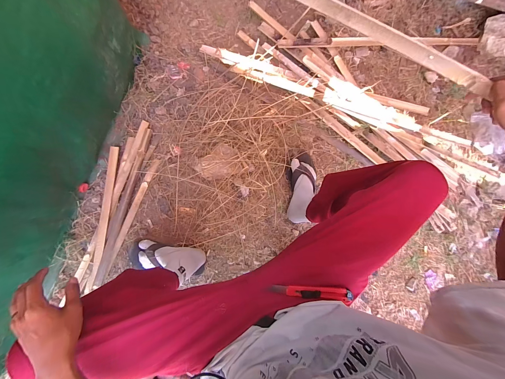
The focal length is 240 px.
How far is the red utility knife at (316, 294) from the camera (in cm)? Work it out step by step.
Edge pixels: (271, 287), (353, 297)
Real size parallel to the image plane ≈ 17.4 cm
Apparent size = sqrt((353 - 271)^2 + (297 - 287)^2) = 83 px
Distance from the camera = focal length * real size / apparent size = 240 * 17.4 / 83 = 50.3 cm
